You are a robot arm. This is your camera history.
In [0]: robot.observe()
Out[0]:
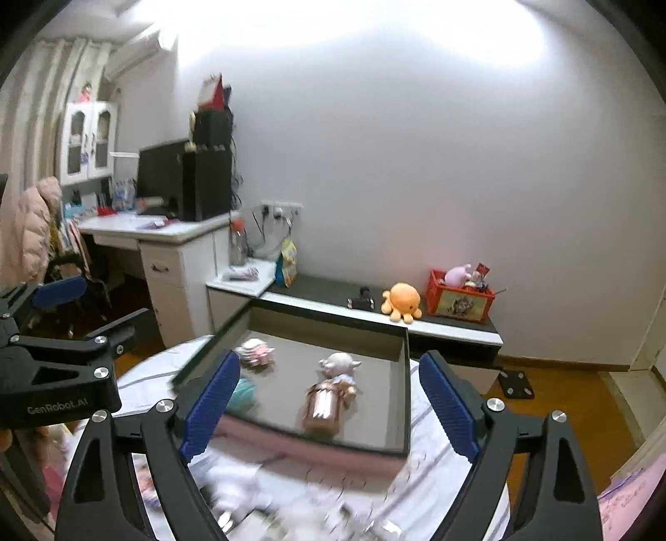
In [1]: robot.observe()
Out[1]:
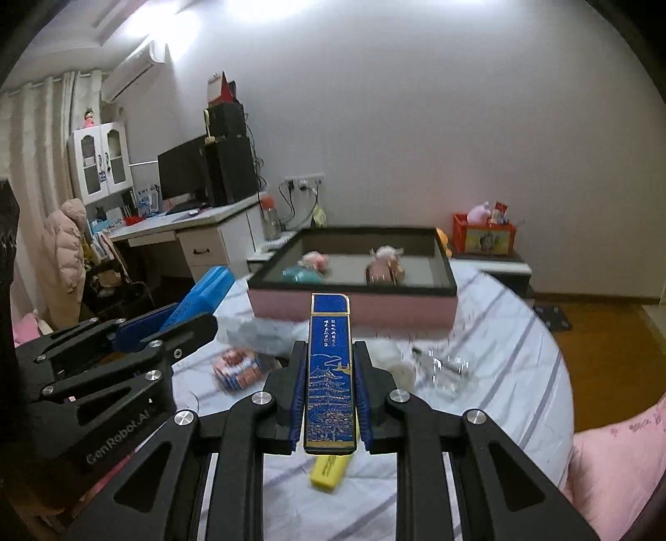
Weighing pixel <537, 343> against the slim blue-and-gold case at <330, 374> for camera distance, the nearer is the slim blue-and-gold case at <330, 374>.
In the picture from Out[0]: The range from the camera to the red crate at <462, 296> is 1.11m.
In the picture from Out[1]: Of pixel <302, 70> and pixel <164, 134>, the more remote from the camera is pixel <164, 134>.
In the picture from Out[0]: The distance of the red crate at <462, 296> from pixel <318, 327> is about 0.95m.
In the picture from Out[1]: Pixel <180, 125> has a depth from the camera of 1.40m.
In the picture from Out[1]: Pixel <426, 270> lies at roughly 0.43m from the camera.
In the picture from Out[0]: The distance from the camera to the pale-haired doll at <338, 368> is 0.34m.
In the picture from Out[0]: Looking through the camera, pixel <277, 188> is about 1.32m away.
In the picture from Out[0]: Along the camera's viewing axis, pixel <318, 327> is 0.44m out.
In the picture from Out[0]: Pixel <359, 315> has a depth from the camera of 1.11m.
